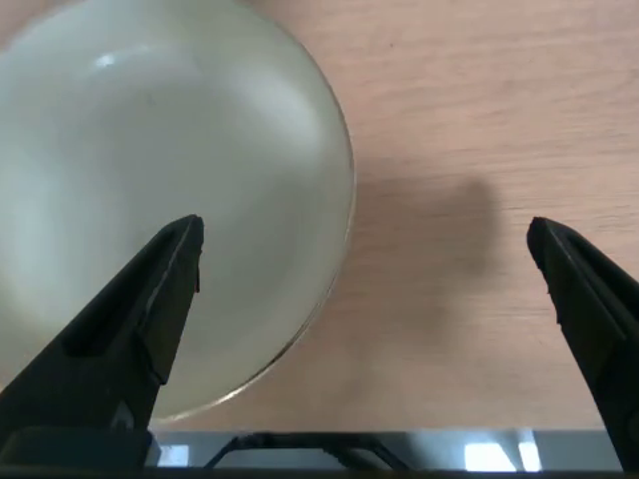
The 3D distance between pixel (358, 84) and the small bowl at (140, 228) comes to 10.0 cm.
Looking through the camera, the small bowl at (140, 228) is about 16.7 cm away.
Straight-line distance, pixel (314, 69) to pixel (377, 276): 7.7 cm.
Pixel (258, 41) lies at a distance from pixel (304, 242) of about 7.6 cm.
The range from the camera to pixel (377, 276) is 15.2 cm.
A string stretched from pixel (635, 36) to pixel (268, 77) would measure 13.9 cm.
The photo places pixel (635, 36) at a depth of 15.8 cm.
